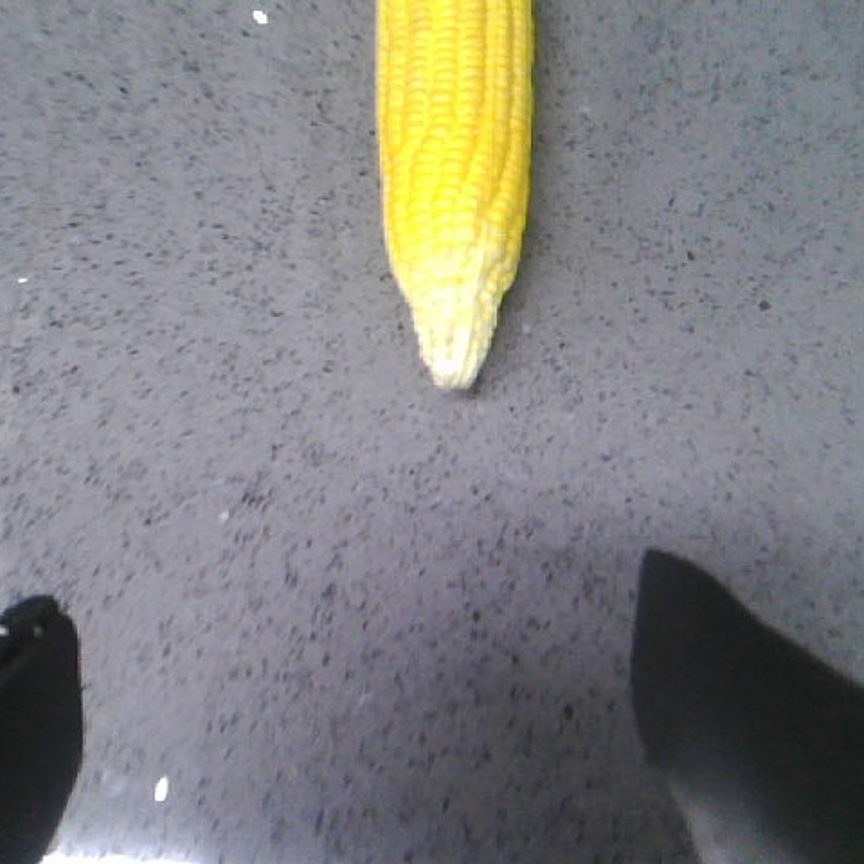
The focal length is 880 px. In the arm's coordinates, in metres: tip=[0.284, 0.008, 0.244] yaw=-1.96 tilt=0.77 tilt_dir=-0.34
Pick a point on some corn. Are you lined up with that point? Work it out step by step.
Corn: at (452, 63)
Going straight down, the gripper lands at: (393, 727)
Offset right in the image ≈ 0.026 m
Offset up in the image ≈ 0.180 m
Image right, in the arm's axes = (cos(yaw), sin(yaw)) = (cos(-1.96), sin(-1.96)) = (-0.379, -0.925)
Image up, in the arm's axes = (-sin(yaw), cos(yaw)) = (0.925, -0.379)
Move = offset right × image right + offset up × image up = 0.026 × (-0.379, -0.925) + 0.180 × (0.925, -0.379) = (0.157, -0.092) m
Target = tip + move = (0.284, 0.008) + (0.157, -0.092) = (0.441, -0.084) m
Length of the move = √(0.157² + (-0.092)²) = 0.182 m
Lined up (within 0.02 m)? 0.182 ≥ 0.02, so no
